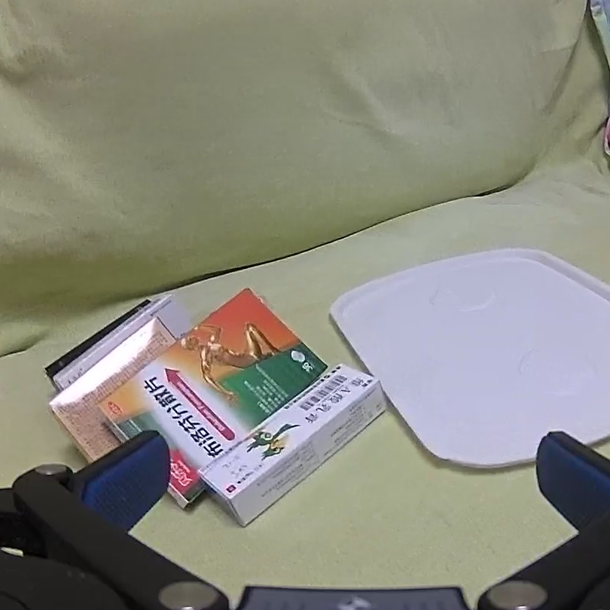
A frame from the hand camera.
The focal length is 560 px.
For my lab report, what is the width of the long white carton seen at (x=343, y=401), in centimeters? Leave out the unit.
4.0
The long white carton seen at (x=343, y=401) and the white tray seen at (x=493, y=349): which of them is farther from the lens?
white tray
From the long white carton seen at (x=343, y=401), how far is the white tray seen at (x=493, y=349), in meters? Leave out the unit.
0.128
